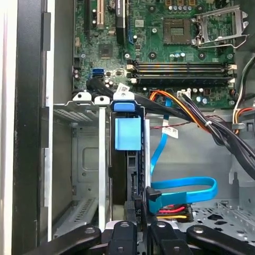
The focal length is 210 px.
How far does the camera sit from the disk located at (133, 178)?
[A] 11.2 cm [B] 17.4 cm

[B] 17.4 cm

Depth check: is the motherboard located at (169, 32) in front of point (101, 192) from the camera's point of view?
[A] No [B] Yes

[A] No

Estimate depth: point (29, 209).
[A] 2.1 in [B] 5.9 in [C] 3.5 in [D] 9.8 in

[B] 5.9 in

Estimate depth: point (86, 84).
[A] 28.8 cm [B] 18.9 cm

[A] 28.8 cm

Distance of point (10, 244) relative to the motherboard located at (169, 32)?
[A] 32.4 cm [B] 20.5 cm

[A] 32.4 cm

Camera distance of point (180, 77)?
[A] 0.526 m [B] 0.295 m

[B] 0.295 m

